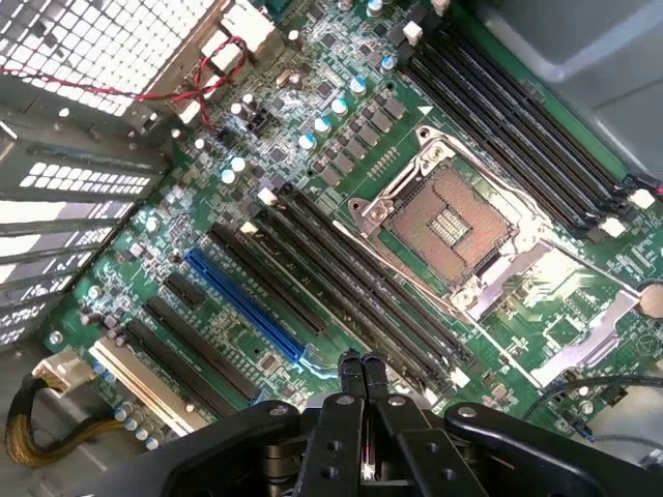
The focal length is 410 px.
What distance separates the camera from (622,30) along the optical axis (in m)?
0.159

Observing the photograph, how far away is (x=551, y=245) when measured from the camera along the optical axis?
8.45 inches

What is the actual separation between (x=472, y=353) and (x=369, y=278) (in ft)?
0.247

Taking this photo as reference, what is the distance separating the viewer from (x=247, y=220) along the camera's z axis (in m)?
0.243

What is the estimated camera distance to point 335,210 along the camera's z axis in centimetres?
23.8

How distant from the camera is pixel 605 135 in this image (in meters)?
0.217

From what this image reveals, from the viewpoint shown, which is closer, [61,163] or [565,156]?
[61,163]

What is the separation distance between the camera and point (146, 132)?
21.5 cm

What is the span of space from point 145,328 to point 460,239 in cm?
19.7

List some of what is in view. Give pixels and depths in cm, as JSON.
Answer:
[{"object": "empty processor socket", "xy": [451, 222], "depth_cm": 23.4}]

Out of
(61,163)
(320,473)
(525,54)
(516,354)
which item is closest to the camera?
(320,473)

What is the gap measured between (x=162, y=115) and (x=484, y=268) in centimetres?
20.1

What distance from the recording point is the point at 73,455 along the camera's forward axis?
229mm

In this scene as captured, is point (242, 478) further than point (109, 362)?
No

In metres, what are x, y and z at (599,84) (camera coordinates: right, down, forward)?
(0.128, -0.081, 0.192)

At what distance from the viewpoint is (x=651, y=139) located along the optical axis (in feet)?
0.637

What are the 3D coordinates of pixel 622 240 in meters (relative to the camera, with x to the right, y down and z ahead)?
(0.164, -0.007, 0.227)

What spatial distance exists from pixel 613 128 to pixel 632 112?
21 millimetres
